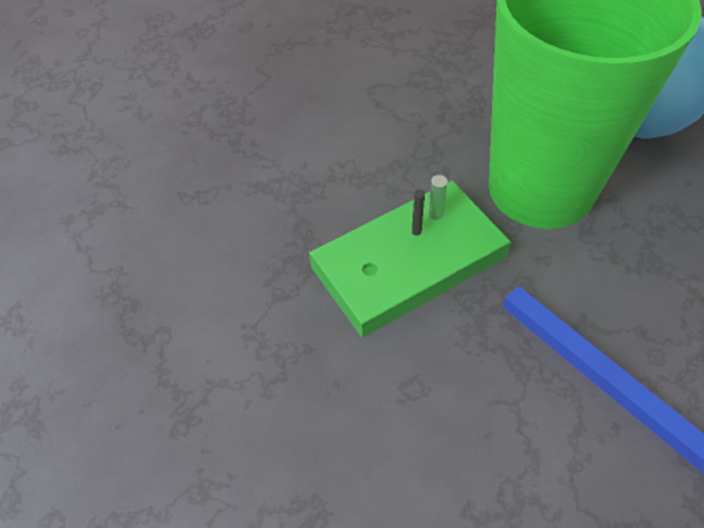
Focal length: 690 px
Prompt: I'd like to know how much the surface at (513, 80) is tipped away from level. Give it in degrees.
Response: 84

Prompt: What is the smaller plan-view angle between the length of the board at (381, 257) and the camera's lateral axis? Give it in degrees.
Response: 32

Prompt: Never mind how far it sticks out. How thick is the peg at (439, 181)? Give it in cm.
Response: 0.7

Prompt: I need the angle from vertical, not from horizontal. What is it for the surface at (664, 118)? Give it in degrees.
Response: 4

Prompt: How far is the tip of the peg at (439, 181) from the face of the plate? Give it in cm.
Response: 2.4

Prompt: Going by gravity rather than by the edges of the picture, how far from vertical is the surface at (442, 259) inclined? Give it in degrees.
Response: 90

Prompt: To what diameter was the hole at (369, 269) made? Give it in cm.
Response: 0.7

